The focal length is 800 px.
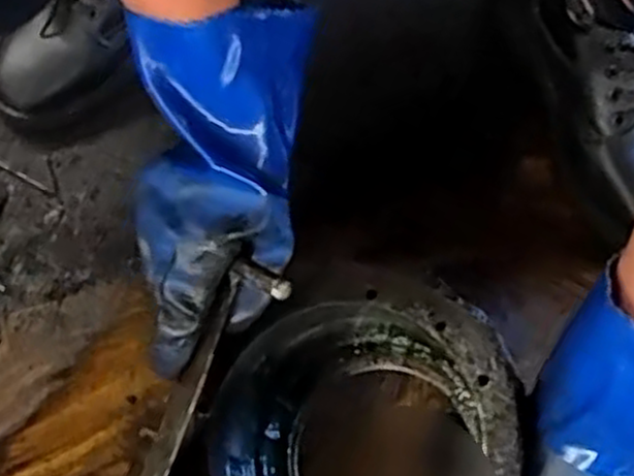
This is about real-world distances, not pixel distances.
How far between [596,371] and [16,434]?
0.407m

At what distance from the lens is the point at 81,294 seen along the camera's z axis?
24.07 inches

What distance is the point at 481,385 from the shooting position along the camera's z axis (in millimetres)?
458

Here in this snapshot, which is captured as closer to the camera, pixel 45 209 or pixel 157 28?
pixel 157 28

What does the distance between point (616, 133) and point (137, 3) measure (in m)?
0.375

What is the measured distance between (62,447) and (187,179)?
25.7 centimetres

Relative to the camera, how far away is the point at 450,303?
0.479 meters

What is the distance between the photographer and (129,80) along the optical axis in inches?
25.11

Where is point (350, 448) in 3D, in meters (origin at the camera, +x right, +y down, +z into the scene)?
(0.024, 0.156, 0.591)

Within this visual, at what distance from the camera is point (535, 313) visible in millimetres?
629

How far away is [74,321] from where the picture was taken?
1.982ft

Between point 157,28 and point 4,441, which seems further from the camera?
point 4,441

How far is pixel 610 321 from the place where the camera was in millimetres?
407

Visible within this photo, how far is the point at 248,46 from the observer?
0.413m

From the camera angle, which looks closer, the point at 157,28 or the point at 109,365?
the point at 157,28

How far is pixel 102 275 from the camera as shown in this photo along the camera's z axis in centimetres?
61.9

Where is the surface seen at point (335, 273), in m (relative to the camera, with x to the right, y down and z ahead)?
(0.011, 0.023, 0.510)

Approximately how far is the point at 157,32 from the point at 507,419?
0.922 feet

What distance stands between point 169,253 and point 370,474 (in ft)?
0.831

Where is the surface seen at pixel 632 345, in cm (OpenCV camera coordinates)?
(15.6, 5.4, 40.4)

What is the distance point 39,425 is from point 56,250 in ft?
0.447
